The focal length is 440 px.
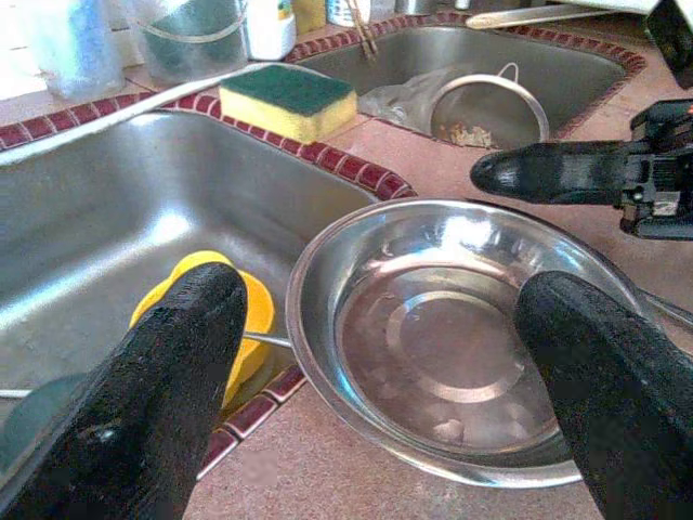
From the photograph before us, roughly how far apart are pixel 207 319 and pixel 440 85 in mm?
646

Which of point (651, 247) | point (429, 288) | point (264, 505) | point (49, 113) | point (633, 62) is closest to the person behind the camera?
point (264, 505)

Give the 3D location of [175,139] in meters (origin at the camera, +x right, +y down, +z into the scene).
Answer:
(-0.163, -0.108, 0.404)

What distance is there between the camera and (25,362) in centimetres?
35.1

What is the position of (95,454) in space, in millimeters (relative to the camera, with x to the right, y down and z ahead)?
(-32, 25, 54)

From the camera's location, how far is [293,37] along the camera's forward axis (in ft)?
1.666

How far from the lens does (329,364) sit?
173 mm

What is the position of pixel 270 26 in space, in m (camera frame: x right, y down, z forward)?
(-0.086, -0.242, 0.460)

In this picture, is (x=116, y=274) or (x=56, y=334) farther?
(x=116, y=274)

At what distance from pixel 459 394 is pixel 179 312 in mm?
132

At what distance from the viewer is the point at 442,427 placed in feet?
0.541

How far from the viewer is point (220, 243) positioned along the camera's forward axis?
1.458 feet

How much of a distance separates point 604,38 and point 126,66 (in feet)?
1.975

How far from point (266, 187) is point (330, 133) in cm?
7.5

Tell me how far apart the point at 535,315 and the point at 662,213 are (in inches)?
5.29

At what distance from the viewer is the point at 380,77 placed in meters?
0.652

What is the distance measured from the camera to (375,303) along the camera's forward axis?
8.37 inches

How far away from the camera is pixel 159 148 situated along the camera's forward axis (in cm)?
40.6

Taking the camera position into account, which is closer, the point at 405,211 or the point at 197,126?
the point at 405,211

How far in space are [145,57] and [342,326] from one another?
33.2 cm

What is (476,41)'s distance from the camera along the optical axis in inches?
26.46

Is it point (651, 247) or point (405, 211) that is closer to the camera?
point (405, 211)

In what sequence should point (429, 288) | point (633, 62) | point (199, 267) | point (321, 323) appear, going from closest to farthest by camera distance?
point (199, 267)
point (321, 323)
point (429, 288)
point (633, 62)
